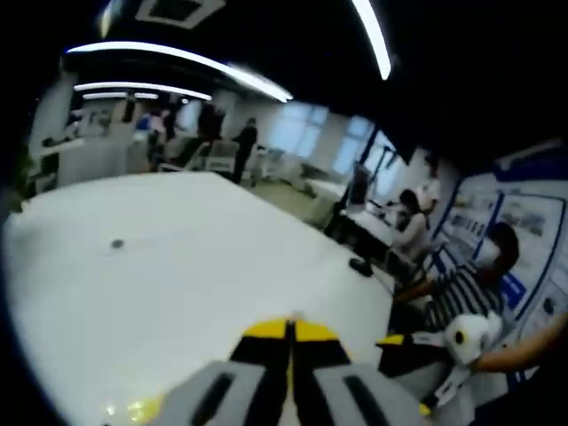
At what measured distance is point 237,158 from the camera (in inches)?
118.01

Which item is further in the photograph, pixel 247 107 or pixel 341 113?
pixel 247 107

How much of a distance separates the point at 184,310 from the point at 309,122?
15.947ft

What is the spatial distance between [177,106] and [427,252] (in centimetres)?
388.0

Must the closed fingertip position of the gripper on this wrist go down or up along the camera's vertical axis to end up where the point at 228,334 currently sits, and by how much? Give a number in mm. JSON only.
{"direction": "down", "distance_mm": 120}

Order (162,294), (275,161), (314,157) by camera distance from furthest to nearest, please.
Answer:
(314,157) > (275,161) > (162,294)

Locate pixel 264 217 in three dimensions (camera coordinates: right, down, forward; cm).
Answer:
(-10.6, -5.2, 72.4)

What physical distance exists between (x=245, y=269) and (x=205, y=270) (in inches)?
3.81

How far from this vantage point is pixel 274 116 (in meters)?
4.439

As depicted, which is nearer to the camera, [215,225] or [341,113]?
[215,225]

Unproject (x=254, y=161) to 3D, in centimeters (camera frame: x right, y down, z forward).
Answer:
(-77.4, -144.3, 358.5)

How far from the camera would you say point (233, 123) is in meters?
4.943

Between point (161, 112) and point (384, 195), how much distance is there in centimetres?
459.0

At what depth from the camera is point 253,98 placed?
4531 millimetres

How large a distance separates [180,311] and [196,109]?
5.664 metres

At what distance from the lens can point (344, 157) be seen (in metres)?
3.957

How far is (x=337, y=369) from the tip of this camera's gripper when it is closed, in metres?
0.075

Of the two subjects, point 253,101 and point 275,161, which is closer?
point 275,161

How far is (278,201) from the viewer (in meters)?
3.406

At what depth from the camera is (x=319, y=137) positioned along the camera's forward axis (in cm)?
409.8

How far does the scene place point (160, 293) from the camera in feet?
0.869

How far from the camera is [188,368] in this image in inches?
7.00

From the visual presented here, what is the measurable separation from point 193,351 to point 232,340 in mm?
69

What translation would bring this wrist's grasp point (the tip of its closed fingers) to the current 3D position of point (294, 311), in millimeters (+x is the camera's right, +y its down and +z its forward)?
(7, 116, 236)

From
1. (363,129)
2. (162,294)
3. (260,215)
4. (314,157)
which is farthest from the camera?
(314,157)

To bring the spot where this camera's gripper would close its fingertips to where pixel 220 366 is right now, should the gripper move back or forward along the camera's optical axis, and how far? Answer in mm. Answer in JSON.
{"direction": "back", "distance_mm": 72}

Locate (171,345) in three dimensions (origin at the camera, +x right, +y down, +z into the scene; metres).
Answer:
(-0.181, 0.172, 0.196)
